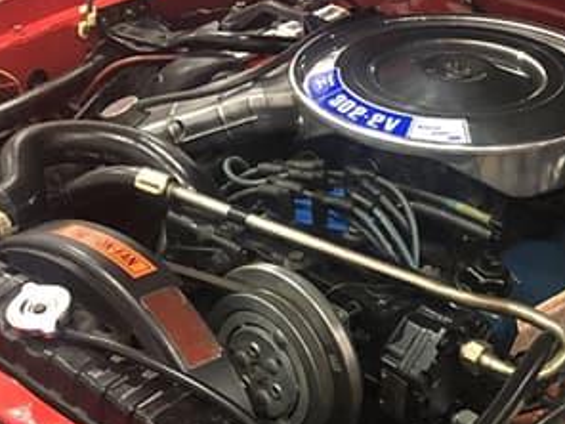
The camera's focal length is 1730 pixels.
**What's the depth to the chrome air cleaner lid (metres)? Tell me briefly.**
The distance between the lens and the chrome air cleaner lid is 2.11m.

